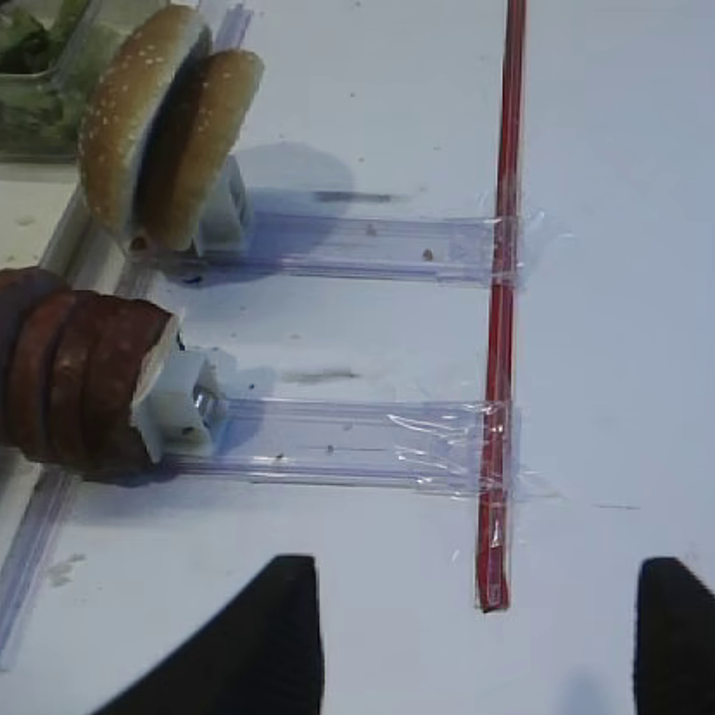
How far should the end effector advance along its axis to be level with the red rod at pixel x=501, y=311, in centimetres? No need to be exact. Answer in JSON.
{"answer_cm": 25}
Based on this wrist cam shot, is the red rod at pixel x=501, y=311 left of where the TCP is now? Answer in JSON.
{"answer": false}
